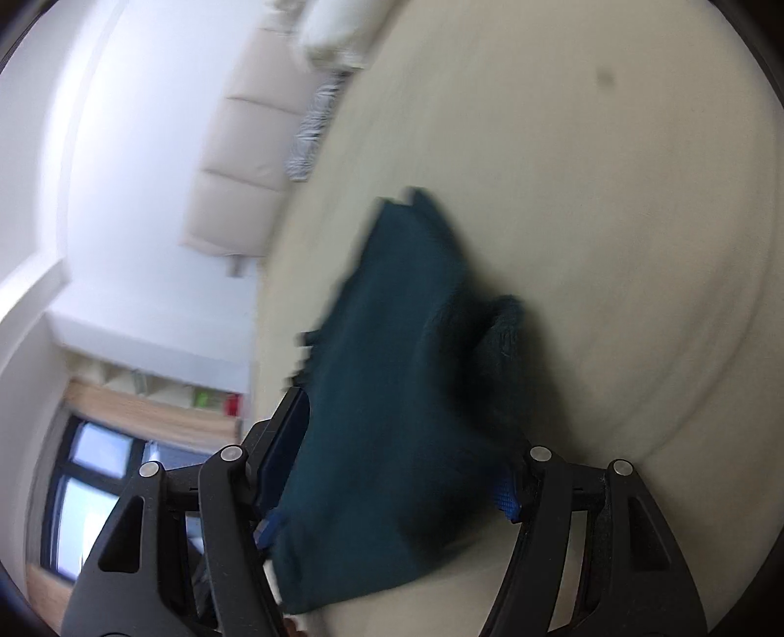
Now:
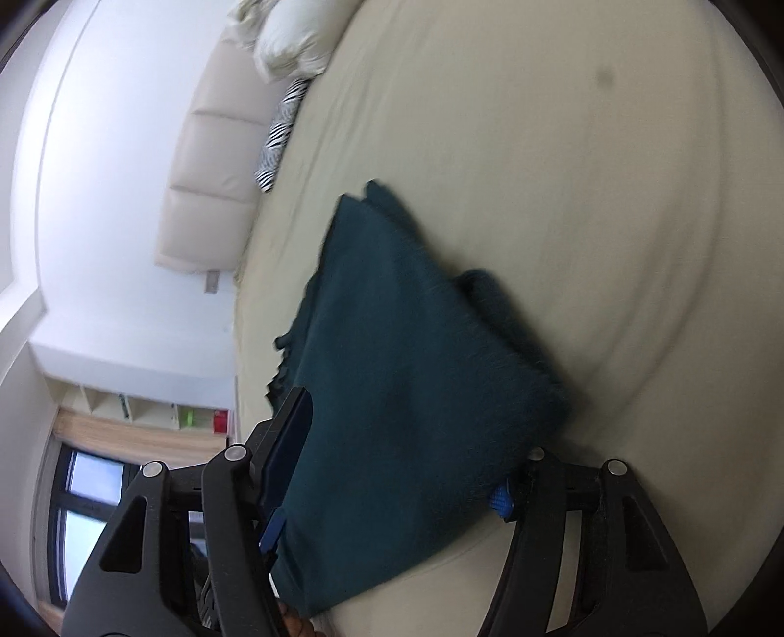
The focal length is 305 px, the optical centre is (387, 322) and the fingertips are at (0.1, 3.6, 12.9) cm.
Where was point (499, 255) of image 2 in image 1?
[544, 283]
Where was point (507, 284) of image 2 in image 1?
[545, 315]
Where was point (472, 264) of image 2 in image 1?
[513, 289]
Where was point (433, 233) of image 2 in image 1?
[478, 250]
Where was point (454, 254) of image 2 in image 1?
[498, 275]
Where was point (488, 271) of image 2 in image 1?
[526, 299]
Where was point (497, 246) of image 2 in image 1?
[544, 273]
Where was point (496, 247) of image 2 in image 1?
[542, 274]
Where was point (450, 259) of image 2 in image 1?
[491, 280]
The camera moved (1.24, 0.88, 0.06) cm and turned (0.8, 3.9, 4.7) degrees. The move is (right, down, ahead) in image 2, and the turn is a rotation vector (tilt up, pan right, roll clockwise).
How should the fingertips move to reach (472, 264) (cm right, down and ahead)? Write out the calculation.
Same point in image 1: (513, 289)
Lens distortion: too large to triangulate
Depth ≈ 15.6 cm
Right of the camera ≈ 4.5 cm
Down from the camera ≈ -3.0 cm
Offset = (right, down, depth) - fingertips = (4.5, -3.0, 15.6) - (0.1, 3.6, 12.9) = (4.4, -6.6, 2.7) cm
Is that point where the fingertips would close? no
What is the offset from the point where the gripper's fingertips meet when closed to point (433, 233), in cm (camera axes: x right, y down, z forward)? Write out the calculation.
Same point in image 1: (478, 250)
Lens distortion: too large to triangulate
Depth ≈ 18.9 cm
Right of the camera ≈ 2.9 cm
Down from the camera ≈ -5.7 cm
Offset = (right, down, depth) - fingertips = (2.9, -5.7, 18.9) - (0.1, 3.6, 12.9) = (2.8, -9.3, 6.0) cm
Is that point where the fingertips would close? no
